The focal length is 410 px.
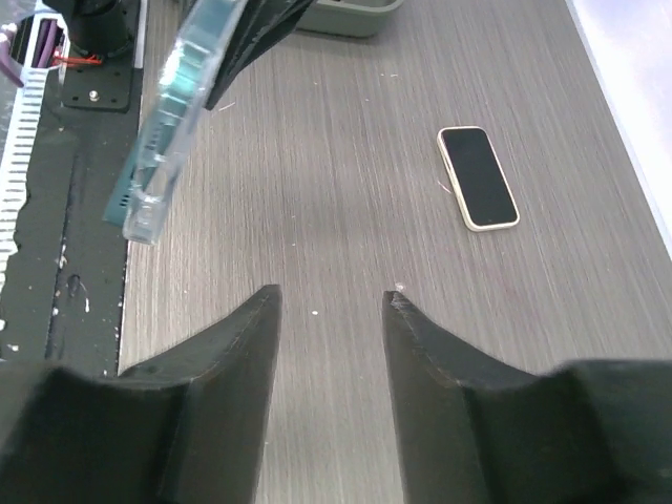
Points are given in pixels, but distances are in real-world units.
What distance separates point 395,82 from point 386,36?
3.51 inches

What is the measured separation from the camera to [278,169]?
491 millimetres

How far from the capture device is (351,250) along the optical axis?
1.547ft

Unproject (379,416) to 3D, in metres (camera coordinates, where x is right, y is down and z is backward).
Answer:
(0.042, 0.165, -0.412)

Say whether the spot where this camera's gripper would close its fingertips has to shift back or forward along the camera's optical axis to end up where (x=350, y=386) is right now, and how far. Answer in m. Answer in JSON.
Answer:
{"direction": "forward", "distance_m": 0.267}

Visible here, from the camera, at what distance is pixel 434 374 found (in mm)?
76

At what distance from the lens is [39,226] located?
1.337 ft

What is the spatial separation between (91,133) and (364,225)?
1.066 feet

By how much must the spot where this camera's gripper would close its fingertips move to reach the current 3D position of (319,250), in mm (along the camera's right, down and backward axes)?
(-17, -19, -314)

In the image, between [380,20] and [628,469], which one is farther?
[380,20]

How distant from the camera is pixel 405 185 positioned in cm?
52.1

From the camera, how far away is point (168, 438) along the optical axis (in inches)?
2.18

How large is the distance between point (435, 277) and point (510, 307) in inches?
3.90

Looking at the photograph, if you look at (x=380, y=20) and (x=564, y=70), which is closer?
(x=380, y=20)

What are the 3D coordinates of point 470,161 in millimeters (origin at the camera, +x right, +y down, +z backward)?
(176, -120, -543)

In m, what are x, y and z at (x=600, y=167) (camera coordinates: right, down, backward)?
(0.390, -0.125, -0.606)

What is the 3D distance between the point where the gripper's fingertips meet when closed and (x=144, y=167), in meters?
0.075

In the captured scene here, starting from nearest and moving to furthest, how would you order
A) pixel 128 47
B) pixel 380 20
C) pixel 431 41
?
1. pixel 128 47
2. pixel 380 20
3. pixel 431 41

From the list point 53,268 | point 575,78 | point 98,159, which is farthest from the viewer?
point 575,78

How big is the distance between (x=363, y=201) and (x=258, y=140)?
14.8 cm

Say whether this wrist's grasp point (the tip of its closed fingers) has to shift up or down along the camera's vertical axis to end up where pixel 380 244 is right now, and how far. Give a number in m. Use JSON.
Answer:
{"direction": "up", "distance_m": 0.027}

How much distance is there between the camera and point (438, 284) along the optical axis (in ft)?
1.573

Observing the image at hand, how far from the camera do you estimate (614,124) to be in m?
0.649

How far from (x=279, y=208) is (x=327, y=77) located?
0.214 m

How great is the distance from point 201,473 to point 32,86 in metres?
0.555

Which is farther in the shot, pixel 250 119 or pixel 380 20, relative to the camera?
pixel 380 20

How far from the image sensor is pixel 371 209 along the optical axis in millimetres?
497
